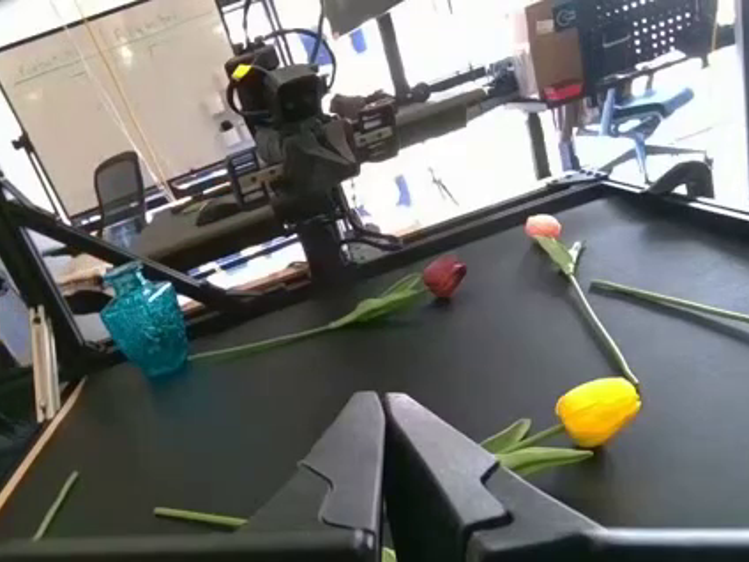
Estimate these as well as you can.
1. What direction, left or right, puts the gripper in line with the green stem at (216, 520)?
Looks like left.
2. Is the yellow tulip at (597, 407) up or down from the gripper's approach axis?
Move the gripper down.
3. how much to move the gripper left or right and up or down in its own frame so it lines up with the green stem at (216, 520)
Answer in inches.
Shift 3.6 in to the left and 8.2 in down.
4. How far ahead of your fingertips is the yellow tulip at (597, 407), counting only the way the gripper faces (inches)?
About 7.5 in, forward only.
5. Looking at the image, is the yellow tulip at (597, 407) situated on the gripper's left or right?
Right, that's it.
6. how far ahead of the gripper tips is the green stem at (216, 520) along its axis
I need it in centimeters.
21.8 cm or so.
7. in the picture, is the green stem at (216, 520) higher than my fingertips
No.
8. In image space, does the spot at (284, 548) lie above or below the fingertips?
The spot at (284, 548) appears below the fingertips in the image.
